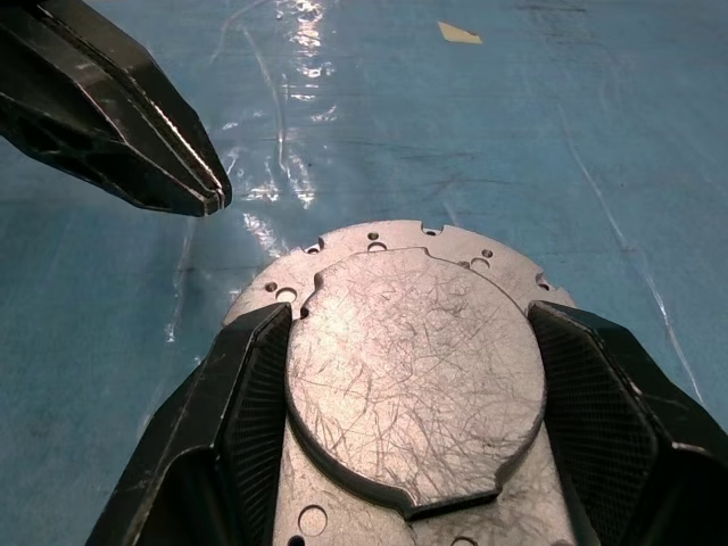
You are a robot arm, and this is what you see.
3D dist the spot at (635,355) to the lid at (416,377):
0.037m.
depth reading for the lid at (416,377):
0.086m.
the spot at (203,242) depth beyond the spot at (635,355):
0.085m.
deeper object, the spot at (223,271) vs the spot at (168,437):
The spot at (223,271).
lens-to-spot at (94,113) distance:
0.082m.
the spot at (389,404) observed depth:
0.083m.
